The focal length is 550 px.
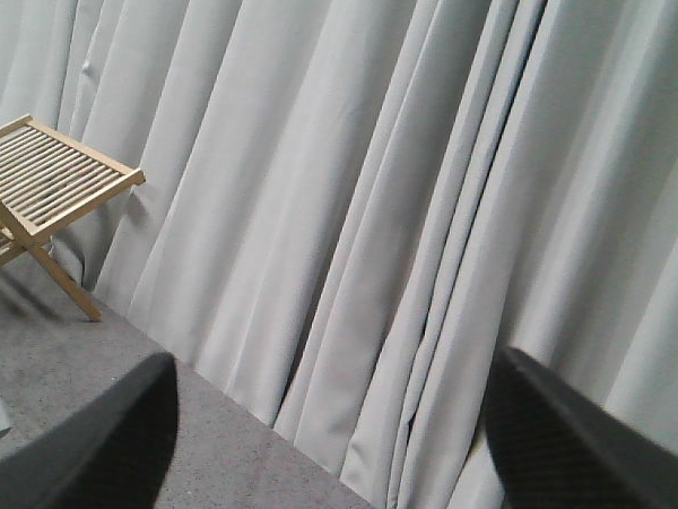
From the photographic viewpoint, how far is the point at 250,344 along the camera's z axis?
85.5 cm

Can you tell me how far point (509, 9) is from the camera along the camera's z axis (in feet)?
2.066

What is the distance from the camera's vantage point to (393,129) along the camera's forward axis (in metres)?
0.707

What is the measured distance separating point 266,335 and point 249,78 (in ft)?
1.311

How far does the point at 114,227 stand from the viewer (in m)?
1.070

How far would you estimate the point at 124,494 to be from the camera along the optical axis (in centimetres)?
8.7

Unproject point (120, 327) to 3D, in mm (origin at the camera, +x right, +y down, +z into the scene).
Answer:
(-386, 128, 987)

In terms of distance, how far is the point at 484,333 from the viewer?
0.656 meters

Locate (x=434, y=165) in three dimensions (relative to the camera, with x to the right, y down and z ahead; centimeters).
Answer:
(12.6, -11.7, 72.7)

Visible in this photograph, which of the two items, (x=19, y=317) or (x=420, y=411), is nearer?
(x=420, y=411)

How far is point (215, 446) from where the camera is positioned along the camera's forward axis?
2.412 ft

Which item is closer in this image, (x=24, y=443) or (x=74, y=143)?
(x=24, y=443)

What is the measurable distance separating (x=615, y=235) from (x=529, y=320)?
0.428ft

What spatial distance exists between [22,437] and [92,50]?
775mm

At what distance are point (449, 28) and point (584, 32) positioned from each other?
15.6 centimetres

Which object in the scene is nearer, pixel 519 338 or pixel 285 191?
pixel 519 338

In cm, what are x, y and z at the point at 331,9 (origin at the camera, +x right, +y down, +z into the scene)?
(-1.1, -35.9, 80.5)

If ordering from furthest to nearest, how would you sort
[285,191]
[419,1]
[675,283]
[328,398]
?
[285,191], [328,398], [419,1], [675,283]

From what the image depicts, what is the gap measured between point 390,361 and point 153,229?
0.518 meters

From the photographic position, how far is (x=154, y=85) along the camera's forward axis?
1.014 m

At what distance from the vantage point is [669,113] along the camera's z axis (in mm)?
583

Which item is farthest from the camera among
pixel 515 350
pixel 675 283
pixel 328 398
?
pixel 328 398

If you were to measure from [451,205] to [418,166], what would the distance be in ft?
0.274
